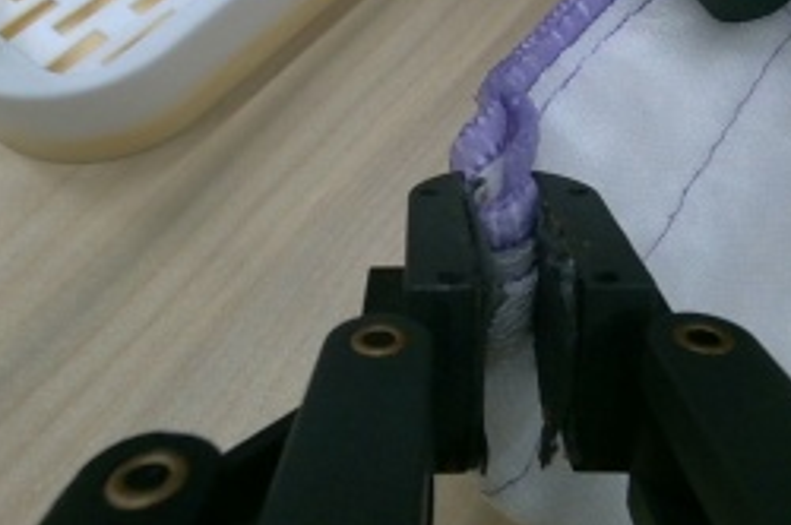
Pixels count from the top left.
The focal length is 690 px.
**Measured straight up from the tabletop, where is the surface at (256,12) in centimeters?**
1.7

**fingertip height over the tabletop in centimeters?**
3.6

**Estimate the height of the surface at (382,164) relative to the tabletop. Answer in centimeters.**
0.0

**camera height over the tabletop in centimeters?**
13.7

